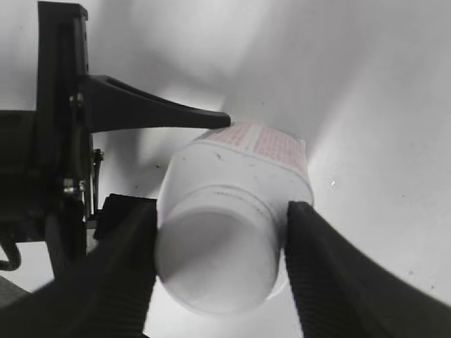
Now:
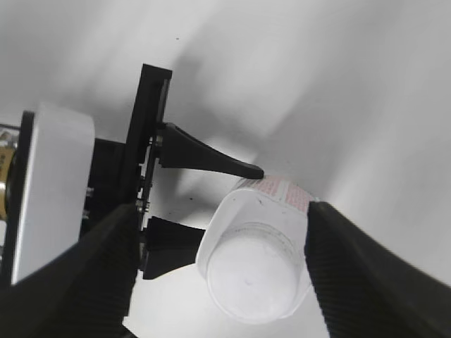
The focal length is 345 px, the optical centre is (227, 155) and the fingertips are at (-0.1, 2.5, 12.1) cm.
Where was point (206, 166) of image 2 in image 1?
[154, 122]
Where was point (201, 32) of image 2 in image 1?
out of view
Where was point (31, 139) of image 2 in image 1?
out of view
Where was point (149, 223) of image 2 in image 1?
[106, 203]
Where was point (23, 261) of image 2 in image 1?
out of view
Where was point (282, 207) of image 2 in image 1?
[250, 158]
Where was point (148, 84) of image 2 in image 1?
[52, 30]
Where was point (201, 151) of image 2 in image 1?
[144, 103]
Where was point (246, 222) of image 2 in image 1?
[202, 187]
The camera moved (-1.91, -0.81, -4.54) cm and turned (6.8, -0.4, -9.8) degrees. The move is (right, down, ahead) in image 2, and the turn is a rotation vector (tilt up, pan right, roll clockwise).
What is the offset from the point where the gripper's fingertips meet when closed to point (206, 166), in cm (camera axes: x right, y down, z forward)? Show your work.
Match in image 1: (154, 122)
Lens distortion: small
With the camera's turn undone = (154, 122) rotated by (-6.8, 0.4, 9.8) degrees = (160, 151)
Shift in x = 160 - 206 = -46 px
Pixels from centre = 160 - 227 = -67 px
Depth = (focal length * move right - pixels from centre * move ahead) / shift = (345 * (-1.91) - (-67) * (-4.54)) / (-46) = (-658.95 - 304.18) / (-46) = -963.13 / (-46) = 20.9 cm
Right of the camera = (x - centre x) * depth / focal length = (206 - 227) * 20.9 / 345 = -1.3 cm
Down from the camera = (y - centre y) * depth / focal length = (166 - 155) * 20.9 / 345 = 0.7 cm
From the fingertips = (right, down, depth) - fingertips = (-1.3, 0.7, 20.9) - (-0.1, 2.5, 12.1) = (-1.2, -1.8, 8.8) cm
Would closing now pinch that exact spot? no
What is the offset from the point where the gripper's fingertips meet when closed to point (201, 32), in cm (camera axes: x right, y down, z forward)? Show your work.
Match in image 1: out of view, so can't triangulate
Depth by eye ≈ 25.7 cm
Right of the camera = (x - centre x) * depth / focal length = (201 - 227) * 25.7 / 345 = -1.9 cm
Down from the camera = (y - centre y) * depth / focal length = (32 - 155) * 25.7 / 345 = -9.2 cm
From the fingertips = (right, down, depth) - fingertips = (-1.9, -9.2, 25.7) - (-0.1, 2.5, 12.1) = (-1.8, -11.7, 13.6) cm
Would closing now pinch that exact spot? no
